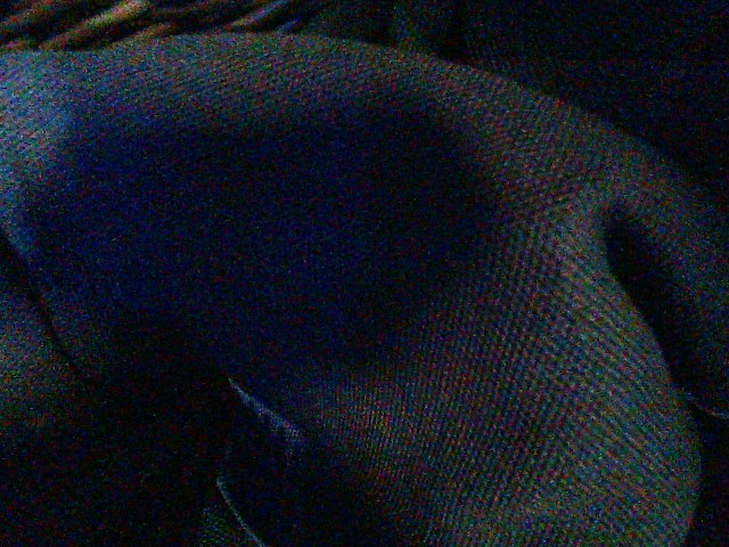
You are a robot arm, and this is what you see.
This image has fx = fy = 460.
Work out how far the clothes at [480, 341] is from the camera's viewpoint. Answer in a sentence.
The clothes at [480, 341] appear at a camera distance of 5.8 centimeters.
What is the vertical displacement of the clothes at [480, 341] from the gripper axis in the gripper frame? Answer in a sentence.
In the gripper's frame, the clothes at [480, 341] sits relative to its pointing line, up or down, at 3.4 centimeters up.
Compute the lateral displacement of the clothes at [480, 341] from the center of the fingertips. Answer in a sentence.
Relative to the jaws, the side-to-side position of the clothes at [480, 341] is 0.7 centimeters to the right.
